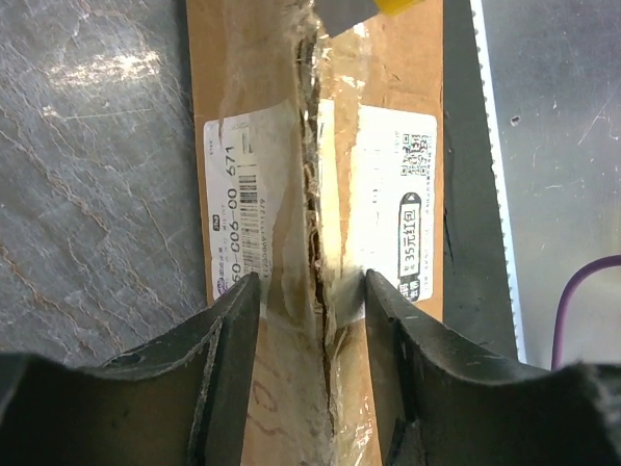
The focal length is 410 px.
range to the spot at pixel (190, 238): 18.9 cm
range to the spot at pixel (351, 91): 12.8 cm
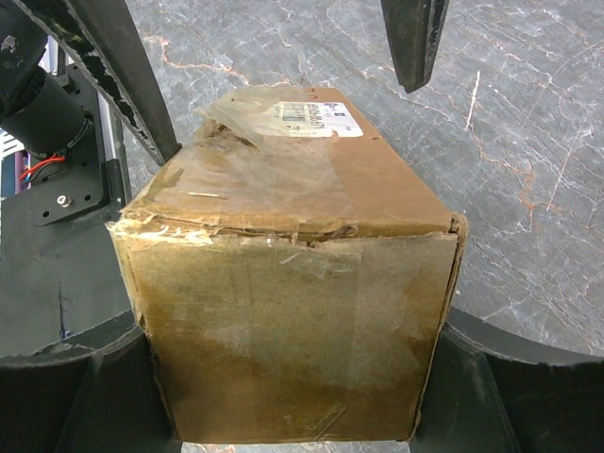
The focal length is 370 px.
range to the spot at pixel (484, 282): 25.3 cm
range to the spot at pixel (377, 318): 8.2 cm
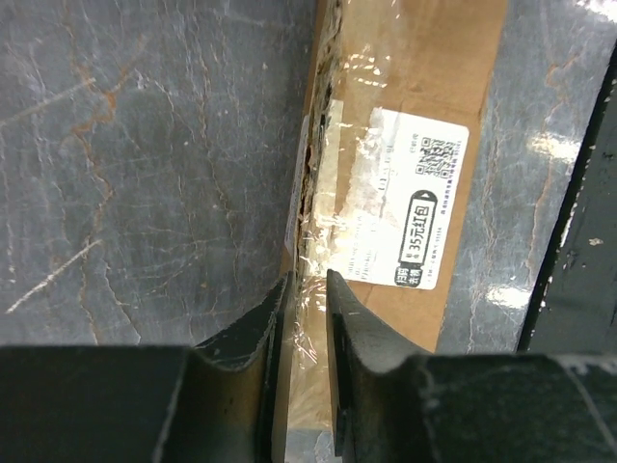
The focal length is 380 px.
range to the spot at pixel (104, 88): 20.5 cm
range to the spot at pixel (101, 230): 21.7 cm
